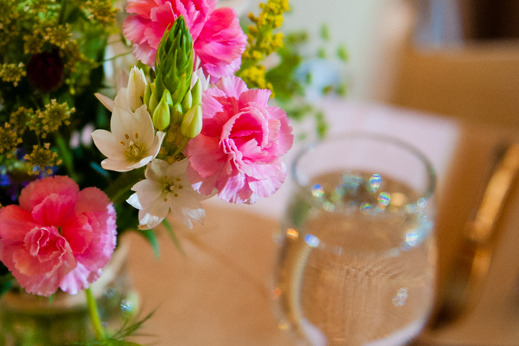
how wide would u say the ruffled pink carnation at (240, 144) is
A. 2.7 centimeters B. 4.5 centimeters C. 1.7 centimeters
B
